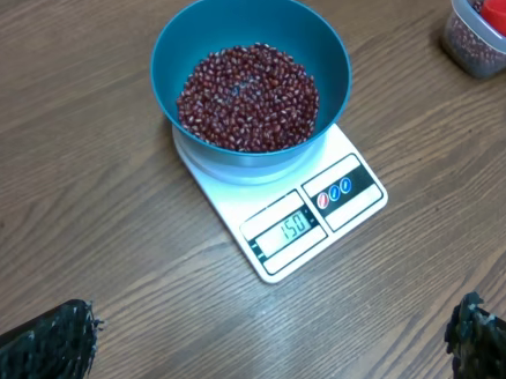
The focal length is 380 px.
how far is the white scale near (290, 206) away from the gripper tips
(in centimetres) Around 26 centimetres to the white scale near (290, 206).
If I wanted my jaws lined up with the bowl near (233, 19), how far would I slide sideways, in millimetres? Estimate: 41 millimetres to the left.
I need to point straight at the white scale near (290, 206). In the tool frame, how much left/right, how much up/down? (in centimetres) It's 1 centimetre to the right and 10 centimetres down in the gripper's frame.
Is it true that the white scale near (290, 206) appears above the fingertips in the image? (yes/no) Yes.
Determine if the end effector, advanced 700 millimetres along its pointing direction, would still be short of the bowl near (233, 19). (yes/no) No.
